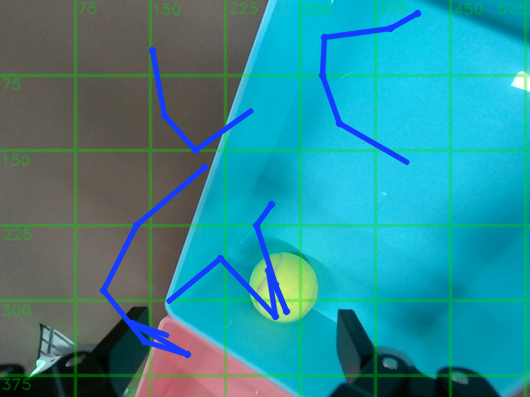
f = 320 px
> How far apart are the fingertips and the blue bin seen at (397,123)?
About 18.4 centimetres
